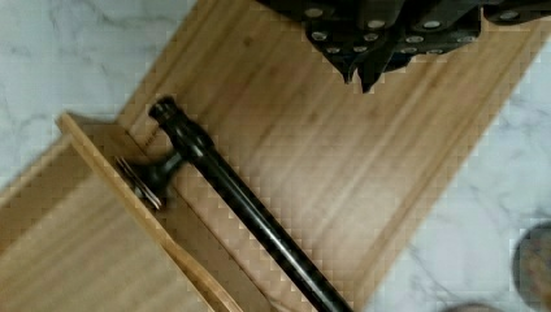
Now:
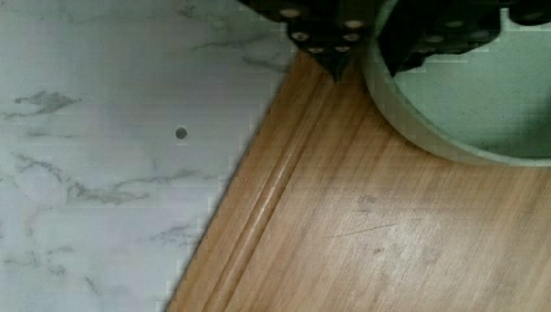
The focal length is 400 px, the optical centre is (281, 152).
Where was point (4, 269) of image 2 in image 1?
[57, 56]
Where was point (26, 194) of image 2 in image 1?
[75, 18]
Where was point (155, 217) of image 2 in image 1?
[143, 40]
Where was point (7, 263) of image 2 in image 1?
[59, 53]
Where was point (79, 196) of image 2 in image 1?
[104, 23]
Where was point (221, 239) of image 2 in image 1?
[175, 50]
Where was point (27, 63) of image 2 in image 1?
out of view
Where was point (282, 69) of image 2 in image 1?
out of view
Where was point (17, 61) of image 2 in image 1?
out of view
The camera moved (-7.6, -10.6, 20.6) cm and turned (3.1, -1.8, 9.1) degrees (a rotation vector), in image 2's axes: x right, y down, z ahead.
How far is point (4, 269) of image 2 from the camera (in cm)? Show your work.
In image 1: (57, 56)
Lens distortion: small
Without the rotation = (57, 56) rotated by (-3.1, 1.8, -9.1) degrees = (65, 114)
Parallax in y = 114 - 269 = -155 px
Pixels from centre = 114 - 152 = -38 px
Depth = (focal length * move down - pixels from centre * move ahead) / parallax = (400 * (-10.6) - (-38) * 20.6) / (-155) = (-4240 - (-782.8)) / (-155) = -3457.2 / (-155) = 22.3 cm
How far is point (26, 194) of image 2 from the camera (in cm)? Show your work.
In image 1: (75, 18)
Lens distortion: small
Without the rotation = (75, 18) rotated by (-3.1, 1.8, -9.1) degrees = (77, 76)
Parallax in y = 76 - 194 = -118 px
Pixels from centre = 76 - 152 = -76 px
Depth = (focal length * move down - pixels from centre * move ahead) / parallax = (400 * (-10.6) - (-76) * 20.6) / (-118) = (-4240 - (-1565.6)) / (-118) = -2674.4 / (-118) = 22.7 cm
